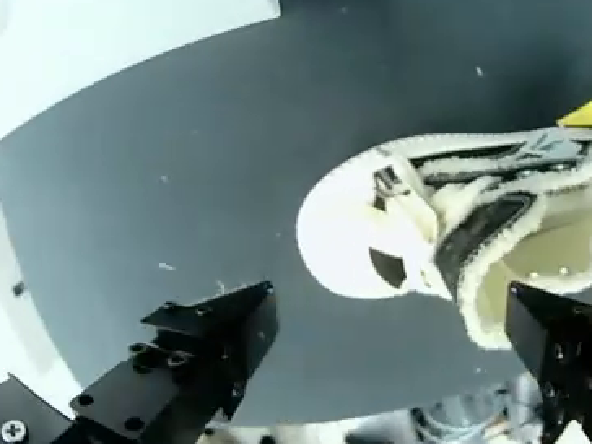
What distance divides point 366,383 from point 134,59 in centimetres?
33.5

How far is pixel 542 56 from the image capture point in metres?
0.193

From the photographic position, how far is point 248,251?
10.42 inches

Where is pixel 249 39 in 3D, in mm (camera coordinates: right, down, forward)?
(-39, -124, 217)

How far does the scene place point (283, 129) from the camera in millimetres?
234

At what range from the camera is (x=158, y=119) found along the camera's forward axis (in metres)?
0.241

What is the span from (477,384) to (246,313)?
1.028 feet

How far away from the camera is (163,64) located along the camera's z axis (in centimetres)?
22.9

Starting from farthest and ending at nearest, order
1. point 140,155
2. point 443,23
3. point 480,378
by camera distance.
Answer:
point 480,378
point 140,155
point 443,23

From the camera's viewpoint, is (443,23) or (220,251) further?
(220,251)

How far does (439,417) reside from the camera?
0.877 metres

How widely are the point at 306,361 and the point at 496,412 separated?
0.919 m

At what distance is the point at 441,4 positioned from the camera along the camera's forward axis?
0.193 metres

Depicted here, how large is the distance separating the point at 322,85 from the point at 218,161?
9.3cm

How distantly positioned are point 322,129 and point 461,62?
0.367 feet

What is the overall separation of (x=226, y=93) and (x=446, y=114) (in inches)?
6.25

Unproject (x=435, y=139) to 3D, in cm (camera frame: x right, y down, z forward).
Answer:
(9.1, -5.4, 20.8)

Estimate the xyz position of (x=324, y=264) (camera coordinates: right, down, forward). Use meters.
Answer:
(0.017, 0.026, 0.214)

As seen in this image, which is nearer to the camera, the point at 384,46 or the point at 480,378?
the point at 384,46

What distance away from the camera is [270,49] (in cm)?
21.8

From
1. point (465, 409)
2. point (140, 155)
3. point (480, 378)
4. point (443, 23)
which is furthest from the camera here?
point (465, 409)

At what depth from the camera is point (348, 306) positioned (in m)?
0.272

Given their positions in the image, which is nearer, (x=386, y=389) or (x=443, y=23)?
(x=443, y=23)
